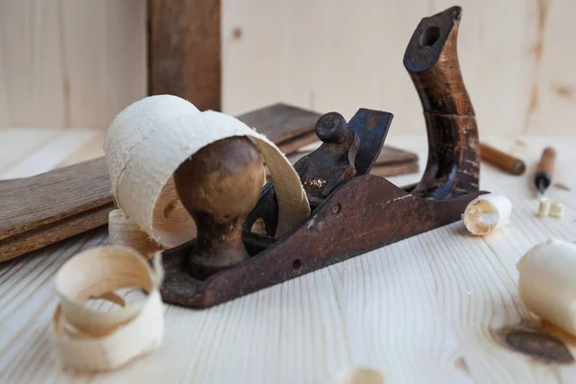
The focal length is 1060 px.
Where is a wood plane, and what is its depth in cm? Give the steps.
Location: (328, 188)
Endpoints: (161, 289), (469, 105)
Size in pixels = sqrt((469 - 161)^2 + (289 - 105)^2) = 359 px
True size: about 19.4 cm
Distance = focal length * true size / size in pixels = 1060 * 19.4 / 359 = 57.3 cm
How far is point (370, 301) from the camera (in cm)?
51.7
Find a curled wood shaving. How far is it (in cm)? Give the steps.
Location: (167, 149)
Endpoints: (104, 149), (303, 191)
Size in pixels = sqrt((303 - 104)^2 + (191 - 149)^2) = 203 px
True size: about 10.0 cm
Distance = focal length * true size / size in pixels = 1060 * 10.0 / 203 = 52.2 cm
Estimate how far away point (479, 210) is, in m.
0.62
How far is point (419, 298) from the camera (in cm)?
52.2
